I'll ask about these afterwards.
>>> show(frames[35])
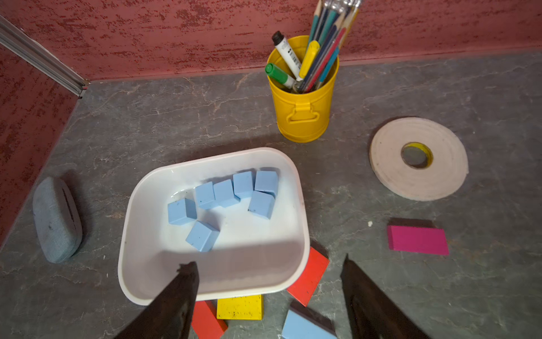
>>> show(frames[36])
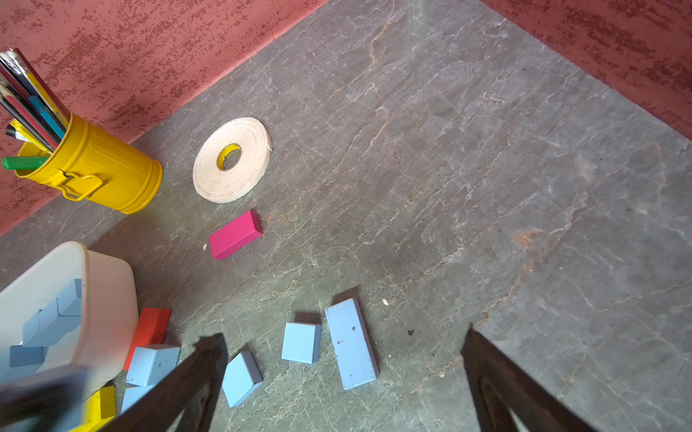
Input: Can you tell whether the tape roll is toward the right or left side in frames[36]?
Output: left
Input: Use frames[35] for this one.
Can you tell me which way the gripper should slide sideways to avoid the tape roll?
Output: left
